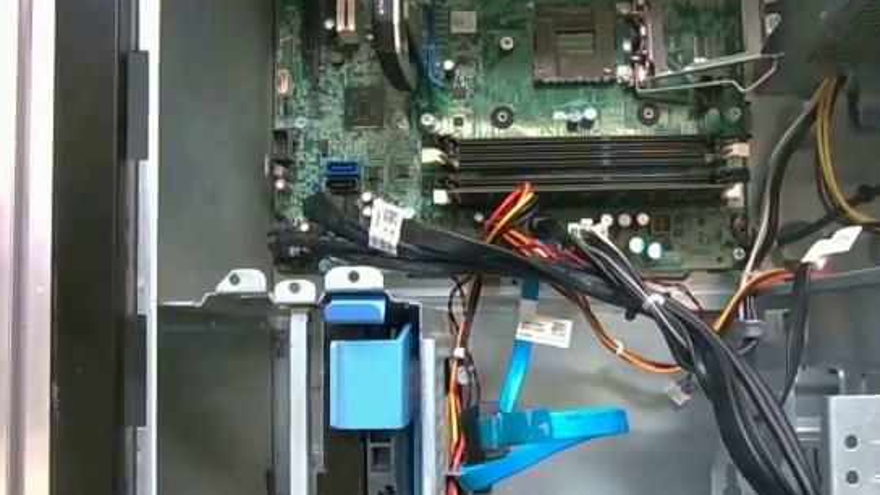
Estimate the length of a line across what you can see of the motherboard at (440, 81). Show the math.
Real size ≈ 24.3 cm
Opposite edges: (275, 76), (744, 92)
Apparent size = √((744 - 275)² + (92 - 76)²) = 469 px
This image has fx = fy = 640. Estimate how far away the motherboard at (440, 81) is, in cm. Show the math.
Distance from the camera = focal length × real size / apparent size = 640 × 24.3 / 469 = 33.2 cm
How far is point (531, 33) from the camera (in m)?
0.335
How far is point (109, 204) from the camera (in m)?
0.177
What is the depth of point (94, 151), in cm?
17.8
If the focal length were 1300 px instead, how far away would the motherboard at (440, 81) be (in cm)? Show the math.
Distance from the camera = focal length × real size / apparent size = 1300 × 24.3 / 469 = 67.4 cm
